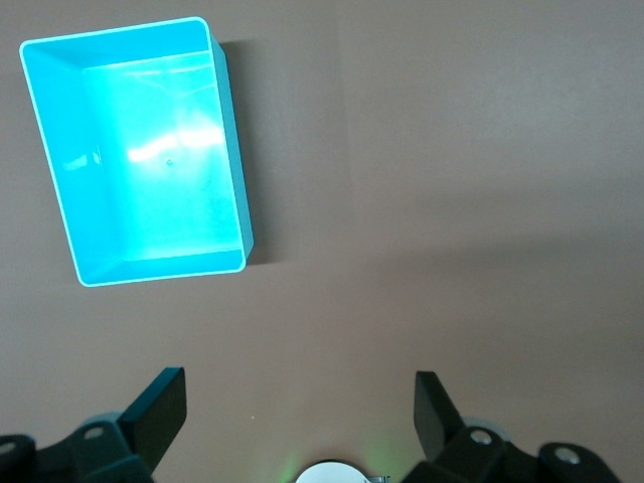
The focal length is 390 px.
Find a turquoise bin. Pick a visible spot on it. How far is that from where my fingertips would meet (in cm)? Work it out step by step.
Where the fingertips would meet: at (300, 393), depth ≈ 16.4 cm
Turquoise bin: at (133, 101), depth ≈ 58.4 cm
Ahead = object depth − fingertip depth = 58.4 − 16.4 = 42.0 cm
Right of the fingertips ≈ -27.9 cm
Down from the fingertips ≈ -28.1 cm
Total distance = √(ahead² + right² + down²) = √(42.0² + (-27.9)² + (-28.1)²) = 57.7 cm
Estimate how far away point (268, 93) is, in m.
0.575
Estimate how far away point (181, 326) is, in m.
0.661
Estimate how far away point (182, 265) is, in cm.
58.6
